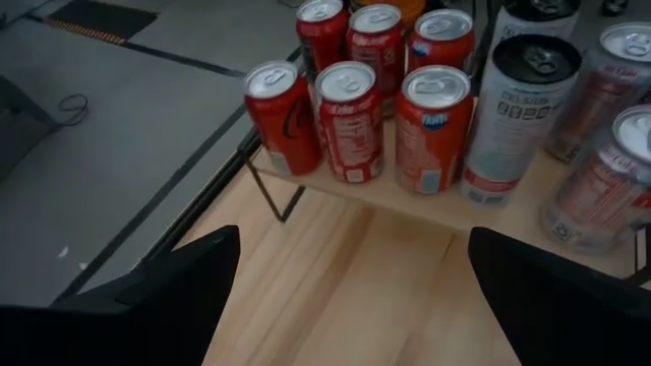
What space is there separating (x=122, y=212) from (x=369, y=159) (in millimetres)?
1769

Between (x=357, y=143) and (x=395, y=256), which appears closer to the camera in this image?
(x=357, y=143)

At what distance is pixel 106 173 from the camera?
1.89 m

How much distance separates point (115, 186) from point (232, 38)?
4.631ft

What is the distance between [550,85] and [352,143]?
0.16 meters

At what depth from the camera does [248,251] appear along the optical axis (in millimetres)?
514

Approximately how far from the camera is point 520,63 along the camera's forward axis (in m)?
0.23

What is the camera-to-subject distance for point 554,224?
0.29 metres

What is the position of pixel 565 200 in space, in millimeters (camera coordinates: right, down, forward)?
(198, 12, 273)

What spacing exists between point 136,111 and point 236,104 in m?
0.72

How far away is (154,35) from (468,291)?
10.513ft

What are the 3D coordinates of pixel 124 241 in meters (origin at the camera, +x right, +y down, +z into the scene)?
(-0.992, 0.270, 1.597)

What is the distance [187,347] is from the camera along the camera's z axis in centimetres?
7.5

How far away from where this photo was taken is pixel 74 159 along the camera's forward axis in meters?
2.02

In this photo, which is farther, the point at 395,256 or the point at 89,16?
the point at 89,16

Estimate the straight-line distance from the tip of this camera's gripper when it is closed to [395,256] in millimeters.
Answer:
378

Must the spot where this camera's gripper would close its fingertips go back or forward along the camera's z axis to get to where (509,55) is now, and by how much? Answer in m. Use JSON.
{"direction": "forward", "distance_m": 0.122}

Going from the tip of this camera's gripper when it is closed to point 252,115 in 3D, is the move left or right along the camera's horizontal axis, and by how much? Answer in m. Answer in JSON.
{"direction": "left", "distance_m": 0.085}

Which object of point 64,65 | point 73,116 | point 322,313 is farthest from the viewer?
point 64,65

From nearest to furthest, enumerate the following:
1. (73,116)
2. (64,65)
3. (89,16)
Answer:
(73,116) < (64,65) < (89,16)

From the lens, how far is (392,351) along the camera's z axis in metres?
0.40

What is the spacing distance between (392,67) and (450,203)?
0.16 metres

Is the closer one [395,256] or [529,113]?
[529,113]

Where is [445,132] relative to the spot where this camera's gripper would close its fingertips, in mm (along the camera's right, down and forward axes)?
(87, -63, 162)

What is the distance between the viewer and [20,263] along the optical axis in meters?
1.62

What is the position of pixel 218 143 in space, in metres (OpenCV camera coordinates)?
(-0.624, -0.241, 1.875)

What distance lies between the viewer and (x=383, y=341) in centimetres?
40.8
